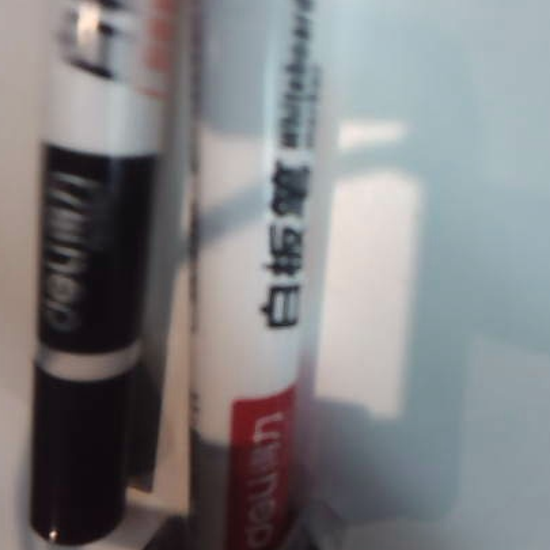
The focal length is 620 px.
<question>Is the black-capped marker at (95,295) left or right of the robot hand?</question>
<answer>Left</answer>
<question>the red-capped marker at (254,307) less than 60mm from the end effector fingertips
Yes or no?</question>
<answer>Yes</answer>
